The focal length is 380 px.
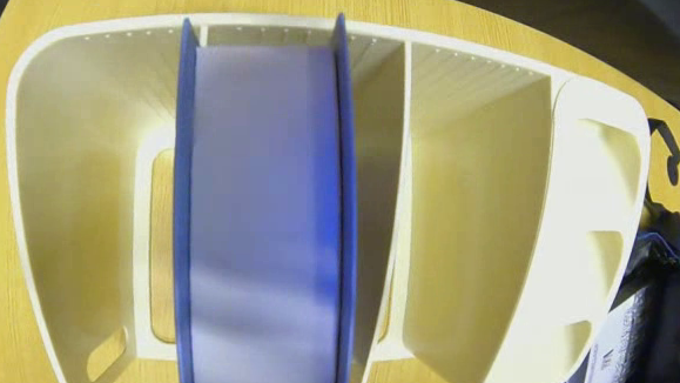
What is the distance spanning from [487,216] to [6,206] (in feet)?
1.250

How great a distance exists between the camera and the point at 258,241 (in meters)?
0.080

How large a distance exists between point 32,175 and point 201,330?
0.124 m

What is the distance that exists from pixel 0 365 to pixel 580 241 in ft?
1.621

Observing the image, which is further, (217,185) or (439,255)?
(439,255)

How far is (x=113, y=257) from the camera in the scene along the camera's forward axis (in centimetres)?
22.7

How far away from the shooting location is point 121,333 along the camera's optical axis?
23.9cm

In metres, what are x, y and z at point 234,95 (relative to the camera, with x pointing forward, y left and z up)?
(0.082, 0.024, 0.026)

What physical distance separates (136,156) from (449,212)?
0.794 ft

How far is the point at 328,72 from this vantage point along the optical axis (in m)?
0.087

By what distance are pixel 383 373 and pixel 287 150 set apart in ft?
0.995

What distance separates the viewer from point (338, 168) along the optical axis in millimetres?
85

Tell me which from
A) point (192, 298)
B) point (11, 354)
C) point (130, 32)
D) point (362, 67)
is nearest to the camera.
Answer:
point (192, 298)

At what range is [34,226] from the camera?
4.94 inches

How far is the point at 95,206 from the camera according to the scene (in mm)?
200

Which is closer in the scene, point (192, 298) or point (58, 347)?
point (192, 298)

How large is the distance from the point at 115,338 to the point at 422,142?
31.4 cm

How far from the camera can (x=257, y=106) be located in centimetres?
8.3

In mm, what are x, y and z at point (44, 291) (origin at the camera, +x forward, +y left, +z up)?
(128, 137, -52)

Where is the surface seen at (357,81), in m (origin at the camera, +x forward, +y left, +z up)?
(0.176, -0.010, 0.061)

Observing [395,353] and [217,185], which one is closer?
[217,185]

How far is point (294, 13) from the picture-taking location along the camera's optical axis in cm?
32.1

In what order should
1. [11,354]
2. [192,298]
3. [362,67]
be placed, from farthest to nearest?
1. [11,354]
2. [362,67]
3. [192,298]
